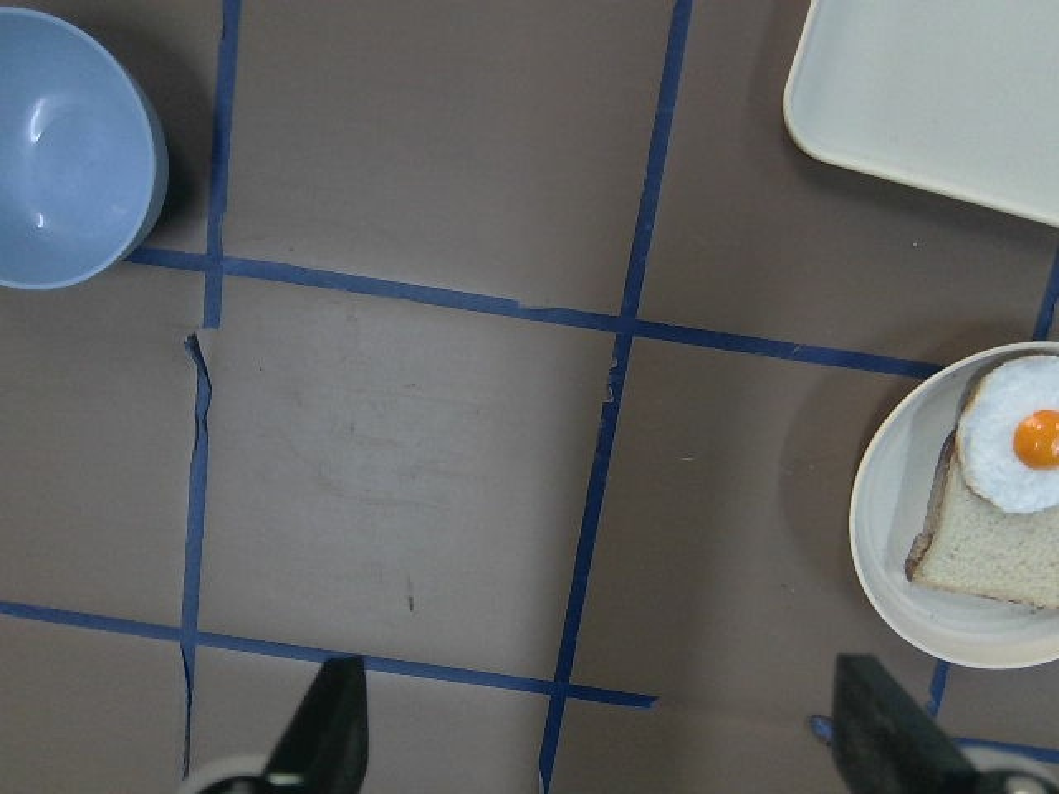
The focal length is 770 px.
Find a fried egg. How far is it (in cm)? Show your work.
Location: (1010, 422)
Opposite edges: (1007, 363), (1007, 511)
Size in the image = 511 - 363 = 148 px
True size ≈ 8.7 cm
Distance = focal length * true size / size in the image = 770 * 8.7 / 148 = 45.3 cm
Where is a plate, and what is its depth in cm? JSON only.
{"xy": [965, 629], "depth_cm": 47.5}
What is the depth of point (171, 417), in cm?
46.2
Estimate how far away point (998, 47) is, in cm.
41.5
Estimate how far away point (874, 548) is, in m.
0.463
